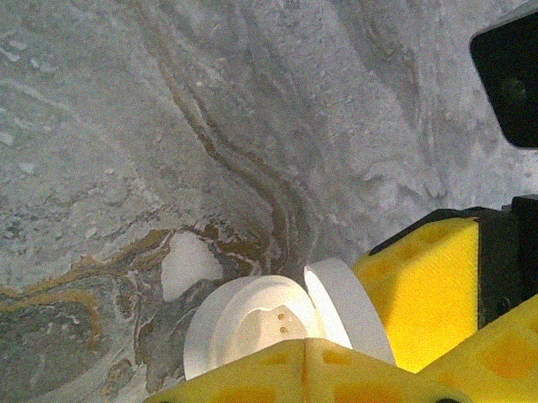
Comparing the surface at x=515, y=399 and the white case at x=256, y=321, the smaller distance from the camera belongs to the surface at x=515, y=399.
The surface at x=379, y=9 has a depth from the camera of 8.5 inches.
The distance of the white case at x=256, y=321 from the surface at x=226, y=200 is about 1.6 inches.
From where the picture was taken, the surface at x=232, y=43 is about 5.2 inches away.
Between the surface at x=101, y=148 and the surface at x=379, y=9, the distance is 7.0 inches.
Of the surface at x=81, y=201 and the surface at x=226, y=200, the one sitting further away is the surface at x=226, y=200.
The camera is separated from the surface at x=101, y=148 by 3.9 inches.
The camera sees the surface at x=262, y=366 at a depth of 3.0 inches.
